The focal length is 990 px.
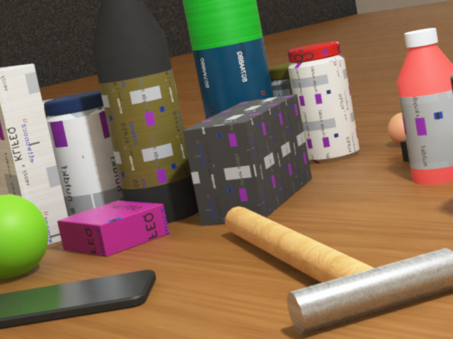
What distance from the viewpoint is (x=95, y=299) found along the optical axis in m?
0.74

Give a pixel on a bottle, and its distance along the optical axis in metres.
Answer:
[427, 108], 0.931 metres

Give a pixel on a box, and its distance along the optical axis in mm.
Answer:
(28, 147), 986 mm

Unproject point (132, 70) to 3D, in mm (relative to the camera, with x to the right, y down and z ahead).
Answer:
(-93, -97, 972)

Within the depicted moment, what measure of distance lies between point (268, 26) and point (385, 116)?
3278 millimetres

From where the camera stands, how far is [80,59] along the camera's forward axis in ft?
13.12

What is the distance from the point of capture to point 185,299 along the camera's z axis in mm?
729

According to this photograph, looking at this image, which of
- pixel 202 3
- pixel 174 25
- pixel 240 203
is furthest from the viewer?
pixel 174 25

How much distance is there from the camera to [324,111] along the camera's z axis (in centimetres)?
114.3

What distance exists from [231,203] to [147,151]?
0.11m

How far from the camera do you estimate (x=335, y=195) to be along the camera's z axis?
98.0cm

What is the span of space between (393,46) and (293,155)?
64.99 inches

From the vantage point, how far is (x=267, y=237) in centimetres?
78.4

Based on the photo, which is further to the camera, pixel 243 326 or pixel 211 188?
pixel 211 188

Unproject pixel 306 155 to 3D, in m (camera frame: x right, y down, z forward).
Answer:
(0.086, -0.016, 1.070)

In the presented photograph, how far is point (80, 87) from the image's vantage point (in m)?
3.41

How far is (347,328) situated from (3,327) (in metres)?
0.28

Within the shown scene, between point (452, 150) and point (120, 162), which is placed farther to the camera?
point (120, 162)

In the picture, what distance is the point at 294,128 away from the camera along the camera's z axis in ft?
3.43
